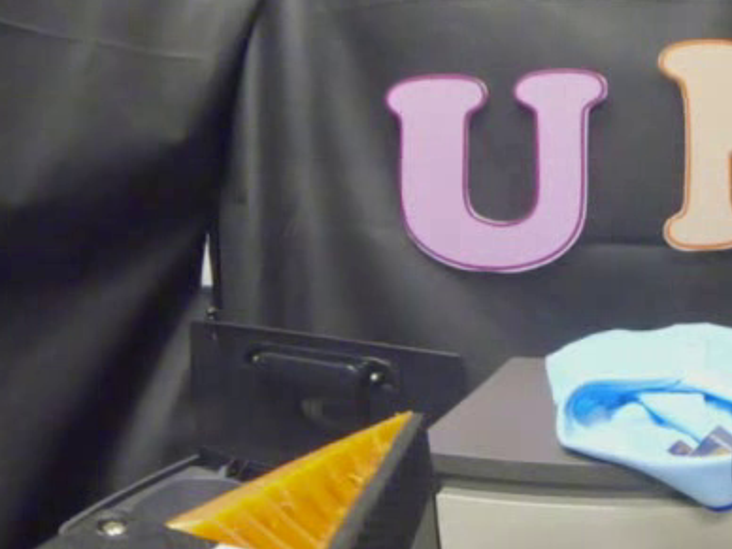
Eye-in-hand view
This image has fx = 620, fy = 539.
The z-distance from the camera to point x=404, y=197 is 809 mm.
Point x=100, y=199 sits 709 mm from the camera.
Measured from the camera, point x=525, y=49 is 723 mm away.
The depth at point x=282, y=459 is 673 mm.
